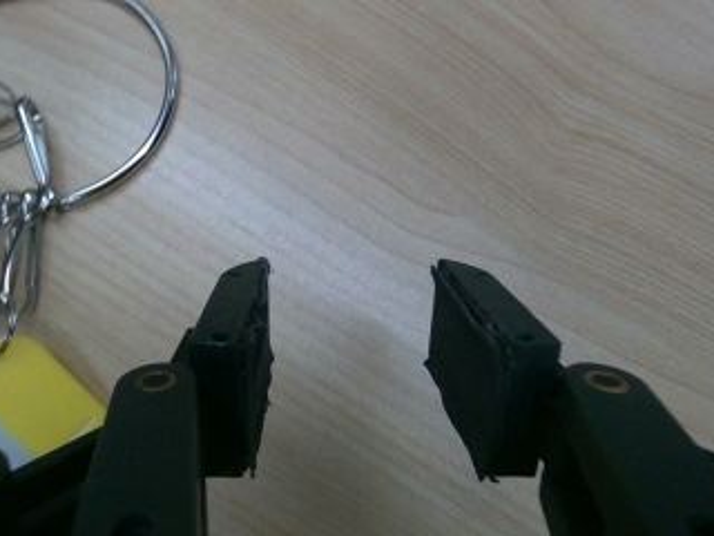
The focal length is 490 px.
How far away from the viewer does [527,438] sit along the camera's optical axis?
0.07 m

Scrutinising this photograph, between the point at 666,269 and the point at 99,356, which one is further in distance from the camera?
the point at 666,269

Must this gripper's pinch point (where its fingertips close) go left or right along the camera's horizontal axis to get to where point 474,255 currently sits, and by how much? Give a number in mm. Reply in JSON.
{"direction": "right", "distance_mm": 39}

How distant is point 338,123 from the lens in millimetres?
163

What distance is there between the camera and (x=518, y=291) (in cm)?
15.9

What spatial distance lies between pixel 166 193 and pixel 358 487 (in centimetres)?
10.8

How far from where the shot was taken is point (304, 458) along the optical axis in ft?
0.46

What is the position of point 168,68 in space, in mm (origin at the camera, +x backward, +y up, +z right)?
(-158, 67, -64)

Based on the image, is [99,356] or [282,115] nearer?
[99,356]

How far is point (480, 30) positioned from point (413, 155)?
55 millimetres

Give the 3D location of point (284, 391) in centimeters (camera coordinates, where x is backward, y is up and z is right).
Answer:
(-14.4, -3.7, -2.2)

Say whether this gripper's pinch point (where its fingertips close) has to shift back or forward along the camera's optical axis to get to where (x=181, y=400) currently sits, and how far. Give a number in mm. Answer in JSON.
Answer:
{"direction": "back", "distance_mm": 49}

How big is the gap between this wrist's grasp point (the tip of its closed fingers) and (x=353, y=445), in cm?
5.5

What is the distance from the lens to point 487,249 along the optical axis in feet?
0.53

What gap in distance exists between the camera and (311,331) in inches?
5.84

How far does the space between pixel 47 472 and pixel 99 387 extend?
89mm

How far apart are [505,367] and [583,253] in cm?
10.8

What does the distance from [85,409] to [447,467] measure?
0.10 meters

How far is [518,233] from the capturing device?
0.535 ft

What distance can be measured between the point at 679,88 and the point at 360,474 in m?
0.17

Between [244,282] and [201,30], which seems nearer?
[244,282]

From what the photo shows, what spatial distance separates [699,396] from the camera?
0.526 feet

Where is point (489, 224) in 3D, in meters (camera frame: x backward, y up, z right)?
(-0.162, 0.014, 0.043)

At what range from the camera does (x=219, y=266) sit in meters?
0.15

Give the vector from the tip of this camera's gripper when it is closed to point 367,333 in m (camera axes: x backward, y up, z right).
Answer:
(-0.038, -0.014, 0.005)

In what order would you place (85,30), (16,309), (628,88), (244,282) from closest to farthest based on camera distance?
(244,282) → (16,309) → (85,30) → (628,88)

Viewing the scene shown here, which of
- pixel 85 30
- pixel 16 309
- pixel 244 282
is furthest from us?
pixel 85 30
